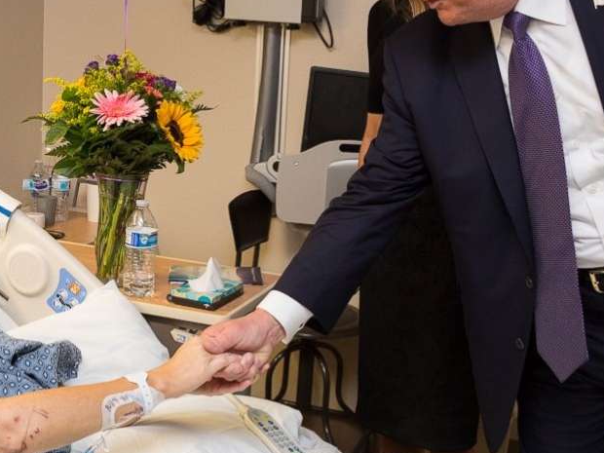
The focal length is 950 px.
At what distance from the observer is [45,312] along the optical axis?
2.13 m

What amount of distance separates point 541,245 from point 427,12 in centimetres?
52

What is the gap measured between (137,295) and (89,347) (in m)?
0.45

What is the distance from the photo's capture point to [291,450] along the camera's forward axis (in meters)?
1.62

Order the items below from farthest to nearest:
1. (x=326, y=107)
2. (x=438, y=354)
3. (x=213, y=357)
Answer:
1. (x=326, y=107)
2. (x=438, y=354)
3. (x=213, y=357)

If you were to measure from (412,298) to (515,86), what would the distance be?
100cm

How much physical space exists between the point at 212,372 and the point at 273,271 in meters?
2.05

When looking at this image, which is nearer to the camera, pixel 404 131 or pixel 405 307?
pixel 404 131

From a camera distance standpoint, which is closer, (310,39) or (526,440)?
(526,440)

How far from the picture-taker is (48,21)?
367cm

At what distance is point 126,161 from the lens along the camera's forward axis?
7.37 ft

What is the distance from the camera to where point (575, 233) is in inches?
66.6

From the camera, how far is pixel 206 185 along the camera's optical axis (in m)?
3.67

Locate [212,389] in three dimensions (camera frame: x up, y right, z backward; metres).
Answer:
(-0.28, -0.16, -1.66)

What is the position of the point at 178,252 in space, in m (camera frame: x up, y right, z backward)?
(-0.10, -0.49, -3.75)

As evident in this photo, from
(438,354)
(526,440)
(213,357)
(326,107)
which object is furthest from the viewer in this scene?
(326,107)

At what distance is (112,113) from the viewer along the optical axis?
2.18m

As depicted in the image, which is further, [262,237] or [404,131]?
[262,237]

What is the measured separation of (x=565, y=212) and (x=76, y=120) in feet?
3.84

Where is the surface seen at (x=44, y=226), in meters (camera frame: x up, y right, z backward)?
(0.00, -0.81, -2.93)

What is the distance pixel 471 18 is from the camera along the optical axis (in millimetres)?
1613

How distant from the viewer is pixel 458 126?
5.62ft

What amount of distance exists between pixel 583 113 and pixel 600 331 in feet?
1.32
